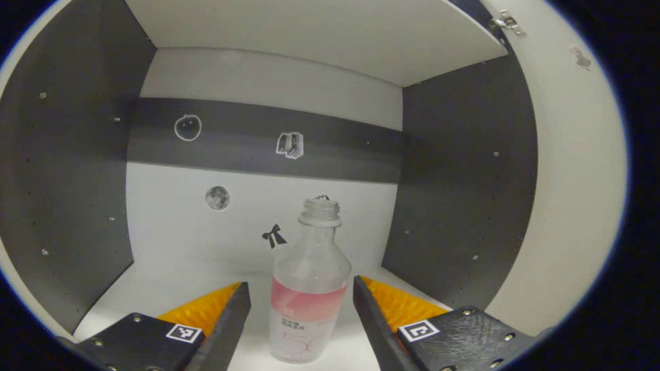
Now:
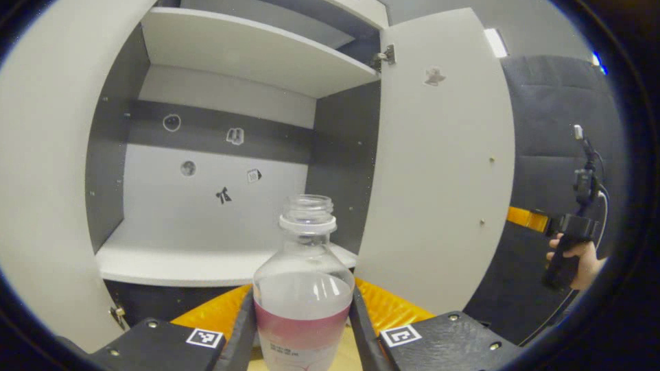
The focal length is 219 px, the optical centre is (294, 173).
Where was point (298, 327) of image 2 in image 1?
moved
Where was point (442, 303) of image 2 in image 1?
out of view
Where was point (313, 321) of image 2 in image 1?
moved
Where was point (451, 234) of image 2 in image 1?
out of view
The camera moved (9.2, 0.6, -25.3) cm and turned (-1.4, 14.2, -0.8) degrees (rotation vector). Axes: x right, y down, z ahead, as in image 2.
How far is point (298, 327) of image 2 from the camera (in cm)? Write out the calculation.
Same point in image 1: it moved, so can't triangulate
Depth ≈ 8.4 cm
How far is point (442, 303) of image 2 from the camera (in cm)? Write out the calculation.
Same point in image 1: out of view, so can't triangulate
Depth ≈ 23.4 cm
